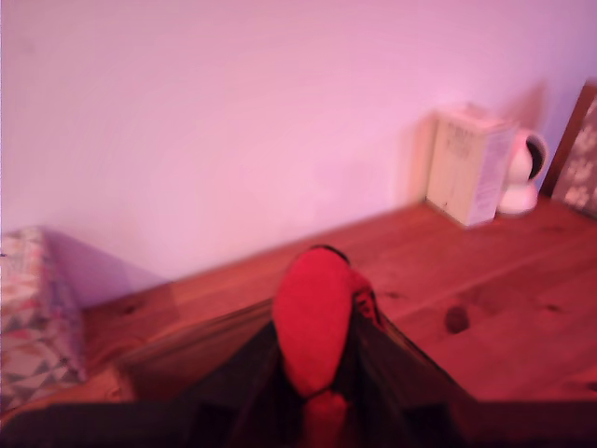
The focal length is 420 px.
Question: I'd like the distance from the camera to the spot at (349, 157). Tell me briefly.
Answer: Approximately 557 millimeters.

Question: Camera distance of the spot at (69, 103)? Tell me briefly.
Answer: Its depth is about 388 millimeters.

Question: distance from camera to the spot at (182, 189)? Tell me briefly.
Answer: 480 millimeters from the camera.

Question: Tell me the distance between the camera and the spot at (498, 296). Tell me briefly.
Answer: Depth: 494 millimeters.

